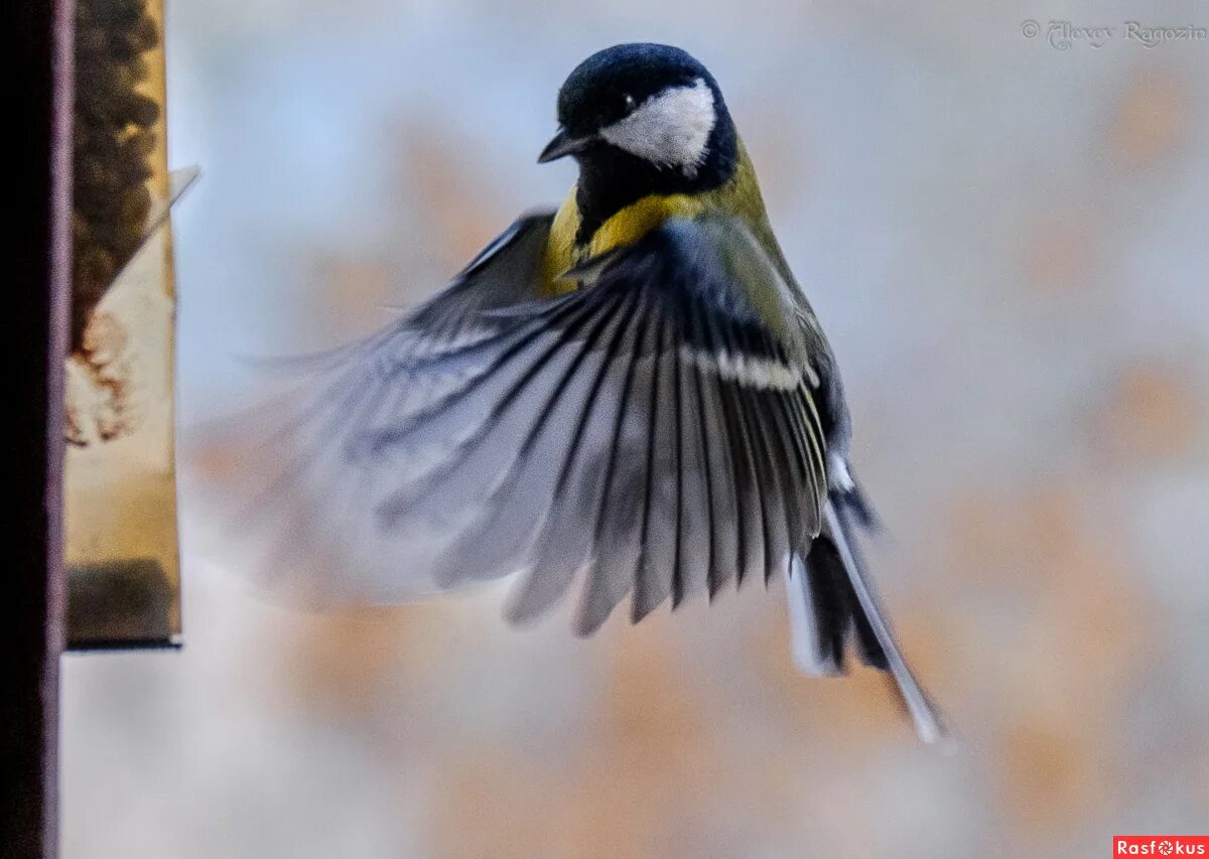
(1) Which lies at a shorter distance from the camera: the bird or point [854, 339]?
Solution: The bird
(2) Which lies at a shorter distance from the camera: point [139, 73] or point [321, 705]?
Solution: Point [139, 73]
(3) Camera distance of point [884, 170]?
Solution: 33.0 cm
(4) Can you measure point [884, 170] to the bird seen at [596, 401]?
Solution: 11.7 cm
